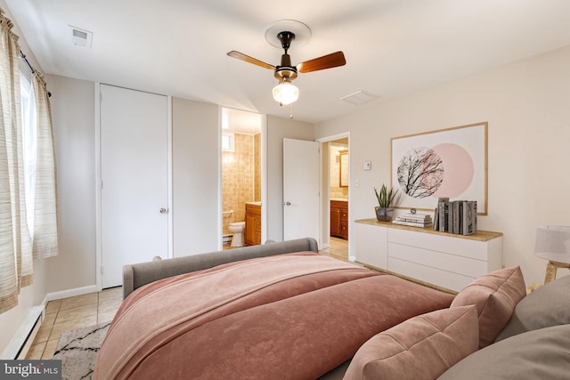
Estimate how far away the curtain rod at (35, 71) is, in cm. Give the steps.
Endpoints: (19, 50), (51, 96)
Physical size ≈ 44.5 cm
Size in pixels = √((51 - 19)² + (96 - 50)²) = 56 px
Focal length ≈ 250 px
Depth = focal length × physical size / size in pixels = 250 × 44.5 / 56 = 198.7 cm
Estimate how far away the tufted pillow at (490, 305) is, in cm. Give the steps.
Endpoints: (461, 306), (517, 266)
Physical size ≈ 22.9 cm
Size in pixels = √((517 - 461)² + (306 - 266)²) = 69 px
Depth = focal length × physical size / size in pixels = 250 × 22.9 / 69 = 83.0 cm
